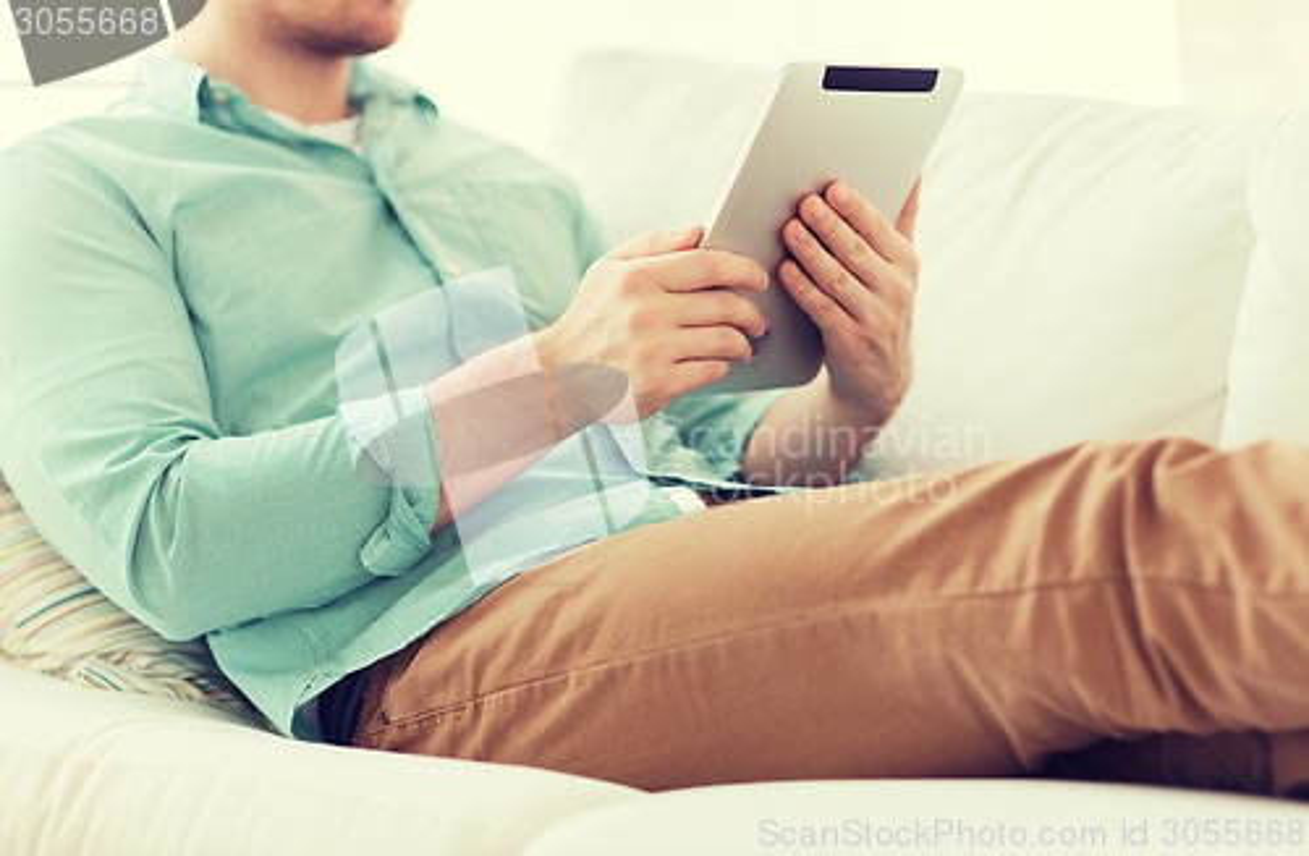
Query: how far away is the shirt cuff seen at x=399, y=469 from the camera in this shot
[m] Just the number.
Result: 1.57
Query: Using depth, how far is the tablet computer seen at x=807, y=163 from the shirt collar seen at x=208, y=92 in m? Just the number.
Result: 0.48
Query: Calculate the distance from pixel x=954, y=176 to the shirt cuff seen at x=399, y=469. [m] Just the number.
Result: 0.60
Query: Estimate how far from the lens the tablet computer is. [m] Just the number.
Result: 1.67
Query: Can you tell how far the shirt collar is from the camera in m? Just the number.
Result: 1.88
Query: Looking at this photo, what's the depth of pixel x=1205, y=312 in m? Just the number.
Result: 1.78
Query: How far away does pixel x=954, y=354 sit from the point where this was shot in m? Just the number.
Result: 1.88
